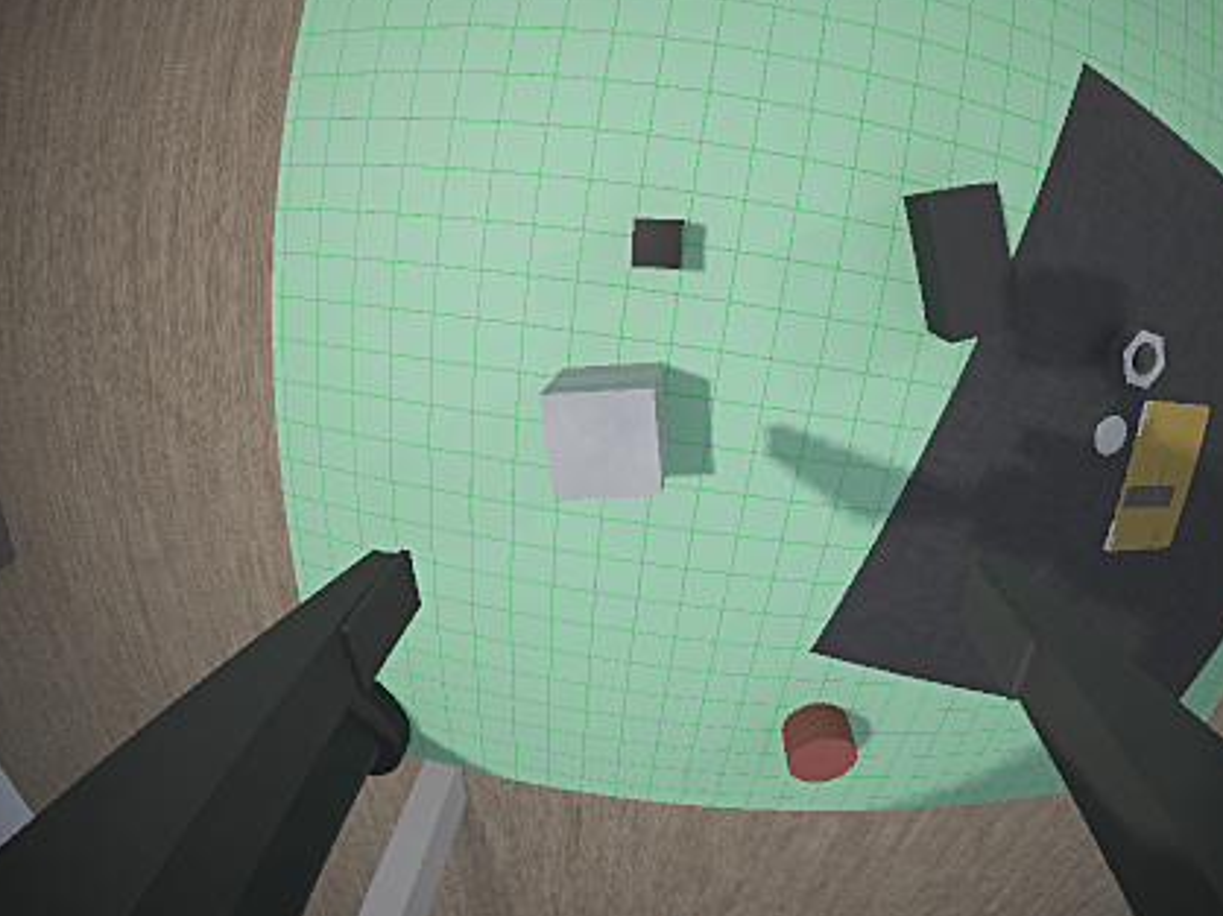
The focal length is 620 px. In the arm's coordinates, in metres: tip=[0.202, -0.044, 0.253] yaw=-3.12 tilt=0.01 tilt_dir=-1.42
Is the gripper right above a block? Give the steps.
Block: pixel (607, 431)
Spot straight below the gripper: (695, 365)
Gap right in the image ~ -0.031 m
Gap up in the image ~ -0.014 m
Image right, in the arm's axes = (cos(yaw), sin(yaw)) = (cos(-3.12), sin(-3.12)) = (-1.000, -0.022)
Image up, in the arm's axes = (-sin(yaw), cos(yaw)) = (0.022, -1.000)
Move = gap right * image right + gap up * image up = -0.031 * (-1.000, -0.022) + (-0.014) * (0.022, -1.000) = (0.031, 0.015) m
Goal = tip + move = (0.202, -0.044) + (0.031, 0.015) = (0.233, -0.029) m
Distance to move = sqrt(0.031**2 + 0.015**2) = 0.034 m
Lined up (within 0.02 m)? 0.034 >= 0.02, so no
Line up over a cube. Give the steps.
Cube: pixel (656, 244)
Spot straight below the gripper: (695, 365)
Gap right in the image ~ -0.015 m
Gap up in the image ~ 0.050 m
Image right, in the arm's axes = (cos(yaw), sin(yaw)) = (cos(-3.12), sin(-3.12)) = (-1.000, -0.022)
Image up, in the arm's axes = (-sin(yaw), cos(yaw)) = (0.022, -1.000)
Move = gap right * image right + gap up * image up = -0.015 * (-1.000, -0.022) + 0.050 * (0.022, -1.000) = (0.016, -0.050) m
Goal = tip + move = (0.202, -0.044) + (0.016, -0.050) = (0.218, -0.094) m
Distance to move = sqrt(0.016**2 + (-0.050)**2) = 0.052 m
Lined up already (within 0.02 m)? 0.052 >= 0.02, so no
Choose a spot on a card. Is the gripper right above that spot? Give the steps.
Card: pixel (1157, 475)
Spot straight below the gripper: (695, 365)
Gap right in the image ~ 0.249 m
Gap up in the image ~ -0.050 m
Image right, in the arm's axes = (cos(yaw), sin(yaw)) = (cos(-3.12), sin(-3.12)) = (-1.000, -0.022)
Image up, in the arm's axes = (-sin(yaw), cos(yaw)) = (0.022, -1.000)
Move = gap right * image right + gap up * image up = 0.249 * (-1.000, -0.022) + (-0.050) * (0.022, -1.000) = (-0.250, 0.045) m
Goal = tip + move = (0.202, -0.044) + (-0.250, 0.045) = (-0.048, 0.001) m
Distance to move = sqrt((-0.250)**2 + 0.045**2) = 0.254 m
Lined up (within 0.02 m)? 0.254 >= 0.02, so no
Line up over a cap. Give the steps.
Cap: pixel (817, 741)
Spot straight below the gripper: (695, 365)
Gap right in the image ~ 0.066 m
Gap up in the image ~ -0.186 m
Image right, in the arm's axes = (cos(yaw), sin(yaw)) = (cos(-3.12), sin(-3.12)) = (-1.000, -0.022)
Image up, in the arm's axes = (-sin(yaw), cos(yaw)) = (0.022, -1.000)
Move = gap right * image right + gap up * image up = 0.066 * (-1.000, -0.022) + (-0.186) * (0.022, -1.000) = (-0.070, 0.185) m
Goal = tip + move = (0.202, -0.044) + (-0.070, 0.185) = (0.132, 0.141) m
Distance to move = sqrt((-0.070)**2 + 0.185**2) = 0.198 m
Lined up already (within 0.02 m)? 0.198 >= 0.02, so no
